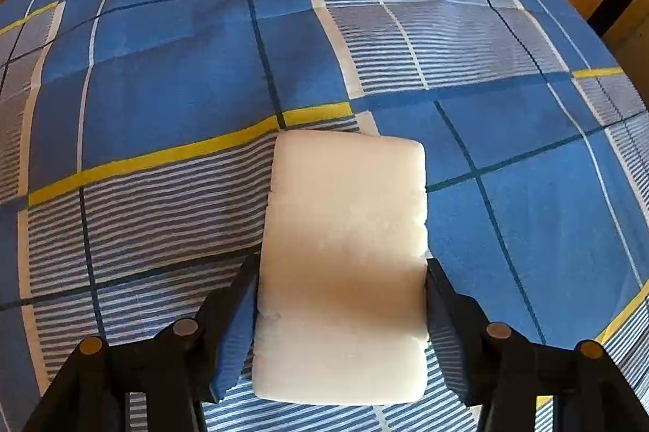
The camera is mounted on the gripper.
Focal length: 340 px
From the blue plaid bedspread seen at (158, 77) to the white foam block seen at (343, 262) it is 130 millimeters.
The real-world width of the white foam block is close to 56 millimeters.
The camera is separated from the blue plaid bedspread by 148 millimeters.
